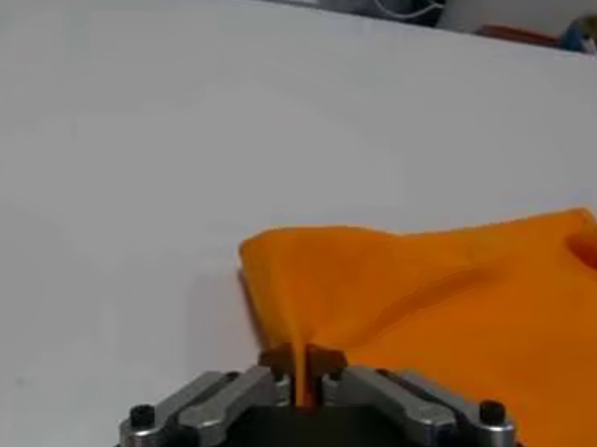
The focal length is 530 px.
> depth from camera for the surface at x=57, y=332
22.6 cm
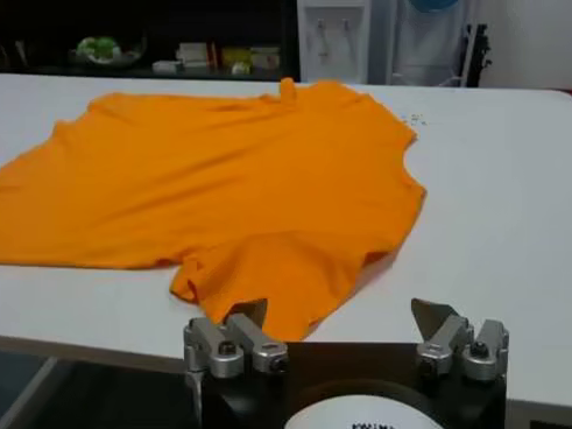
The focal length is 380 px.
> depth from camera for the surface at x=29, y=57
212.2 cm
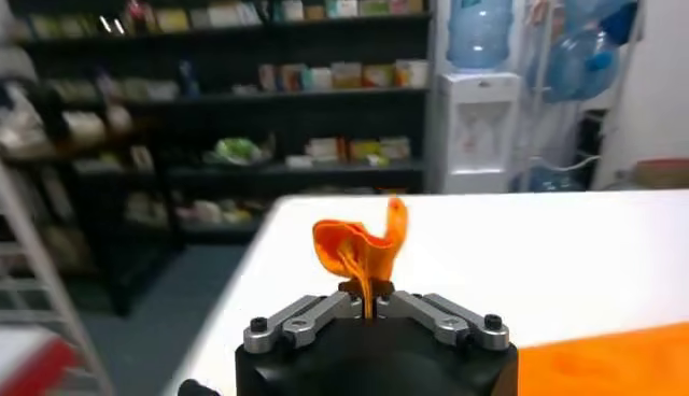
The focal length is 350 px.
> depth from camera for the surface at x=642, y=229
52.5 cm
